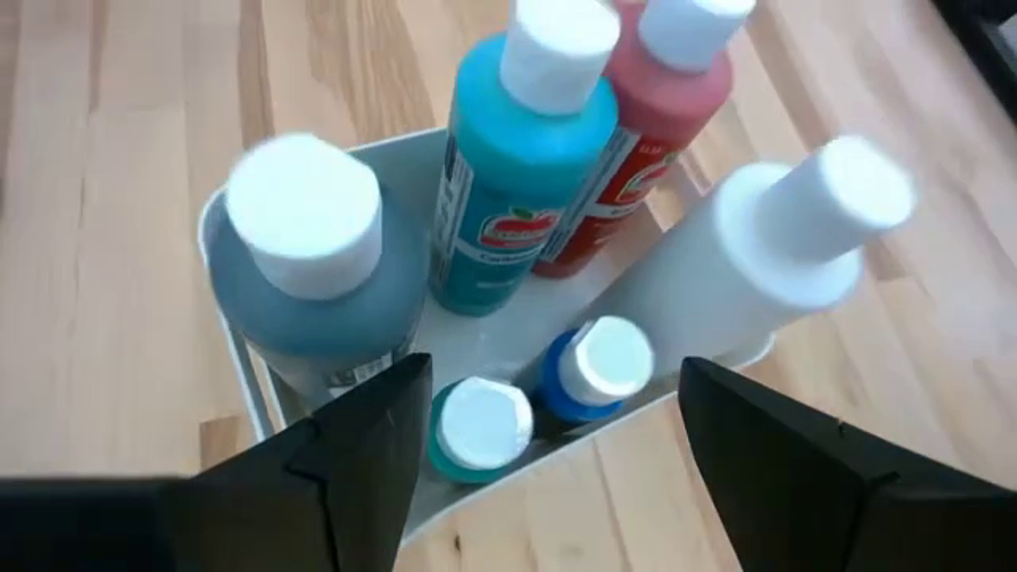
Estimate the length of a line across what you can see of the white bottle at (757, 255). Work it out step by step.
Physical size: about 4.5 cm
Edges: (705, 199), (810, 312)
Apparent size = sqrt((810 - 705)^2 + (312 - 199)^2) = 154 px
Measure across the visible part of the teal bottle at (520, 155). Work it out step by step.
Physical size: about 4.6 cm
Edges: (447, 144), (593, 167)
Apparent size = sqrt((593 - 447)^2 + (167 - 144)^2) = 148 px
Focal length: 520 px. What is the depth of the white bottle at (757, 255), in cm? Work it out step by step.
Distance = focal length * physical size / apparent size = 520 * 4.5 / 154 = 15.2 cm
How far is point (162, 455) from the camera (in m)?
0.216
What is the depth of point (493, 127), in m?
0.147
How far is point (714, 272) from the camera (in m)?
0.160
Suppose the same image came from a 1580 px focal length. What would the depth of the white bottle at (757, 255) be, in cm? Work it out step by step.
Distance = focal length * physical size / apparent size = 1580 * 4.5 / 154 = 46.2 cm
